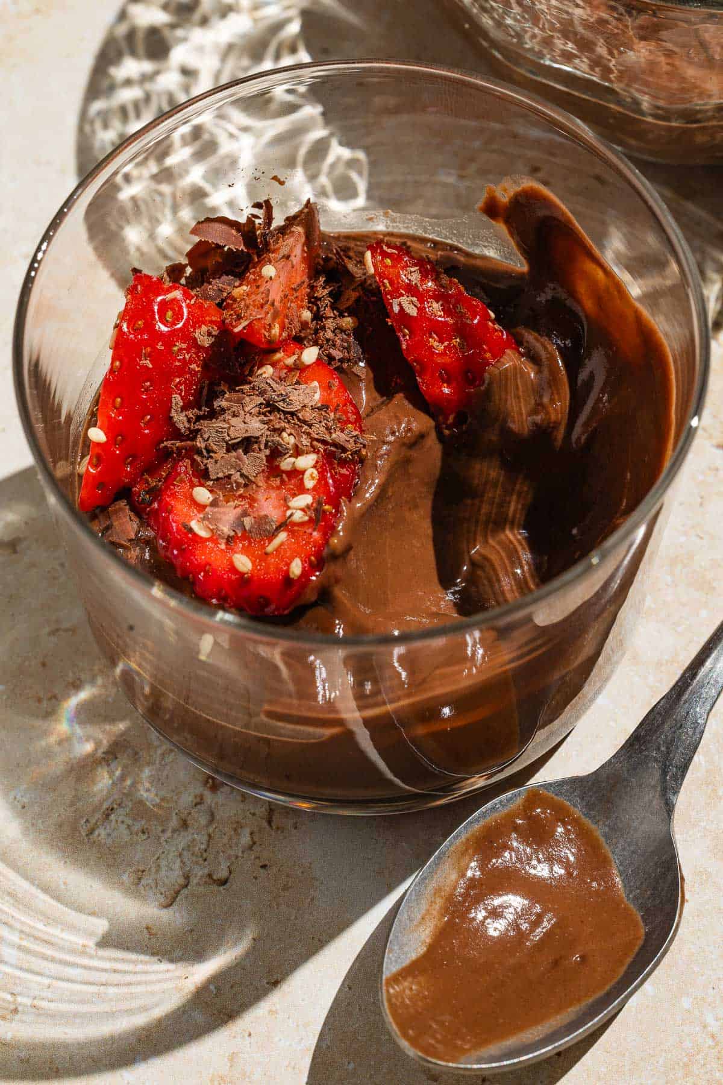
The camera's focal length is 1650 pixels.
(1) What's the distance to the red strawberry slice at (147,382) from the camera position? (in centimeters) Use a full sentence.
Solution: The z-distance from the camera to the red strawberry slice at (147,382) is 21.2 cm.
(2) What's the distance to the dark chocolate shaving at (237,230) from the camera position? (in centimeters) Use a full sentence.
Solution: The z-distance from the camera to the dark chocolate shaving at (237,230) is 22.6 cm.
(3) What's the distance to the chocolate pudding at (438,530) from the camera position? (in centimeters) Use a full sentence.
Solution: The z-distance from the camera to the chocolate pudding at (438,530) is 21.2 cm.
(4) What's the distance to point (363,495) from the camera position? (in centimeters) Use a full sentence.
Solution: The z-distance from the camera to point (363,495) is 20.9 cm.
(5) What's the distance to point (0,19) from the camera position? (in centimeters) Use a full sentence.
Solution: The z-distance from the camera to point (0,19) is 28.3 cm.
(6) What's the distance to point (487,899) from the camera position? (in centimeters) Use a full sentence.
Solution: The z-distance from the camera to point (487,899) is 20.5 cm.
